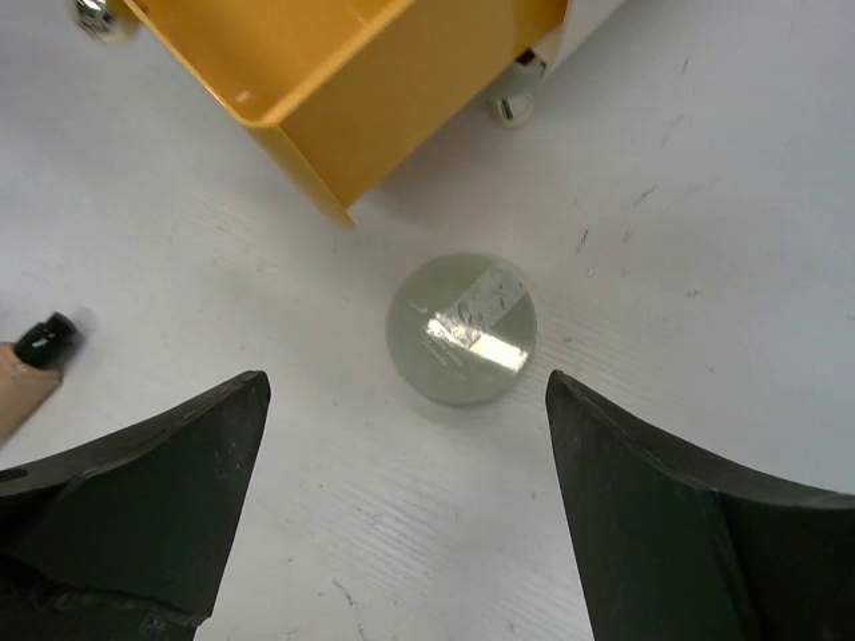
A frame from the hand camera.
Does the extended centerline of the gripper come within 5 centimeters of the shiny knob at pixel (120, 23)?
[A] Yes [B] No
B
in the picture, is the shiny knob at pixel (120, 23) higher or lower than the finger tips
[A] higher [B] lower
A
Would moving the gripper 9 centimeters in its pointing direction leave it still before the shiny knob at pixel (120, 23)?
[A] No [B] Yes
B
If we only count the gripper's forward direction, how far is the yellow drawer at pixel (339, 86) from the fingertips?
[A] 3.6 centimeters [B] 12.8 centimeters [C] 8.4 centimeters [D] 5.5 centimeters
D
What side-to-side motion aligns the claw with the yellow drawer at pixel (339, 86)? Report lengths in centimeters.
Left 1.7 centimeters
